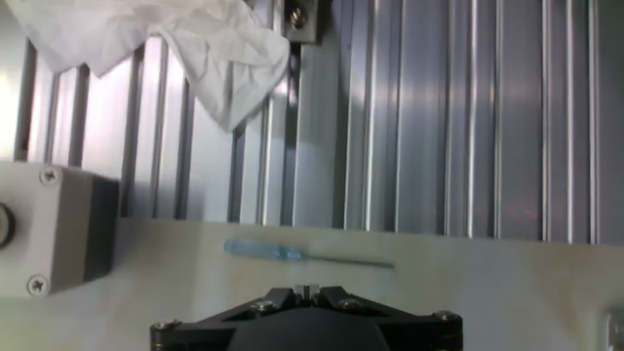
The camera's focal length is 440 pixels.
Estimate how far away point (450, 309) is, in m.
0.33
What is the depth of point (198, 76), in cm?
33.5
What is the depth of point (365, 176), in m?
0.34
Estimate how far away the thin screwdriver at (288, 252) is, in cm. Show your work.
True span ≈ 12.8 cm
Edge pixels: (224, 244), (393, 267)
Span in pixels = sqrt((393 - 224)^2 + (267 - 244)^2) = 171 px
Distance = focal length * true span / span in pixels = 440 * 12.8 / 171 = 32.9 cm
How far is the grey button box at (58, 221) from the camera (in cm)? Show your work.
True span ≈ 7.1 cm
Edge pixels: (58, 166), (58, 291)
Span in pixels = 291 - 166 = 125 px
Distance = focal length * true span / span in pixels = 440 * 7.1 / 125 = 25.0 cm
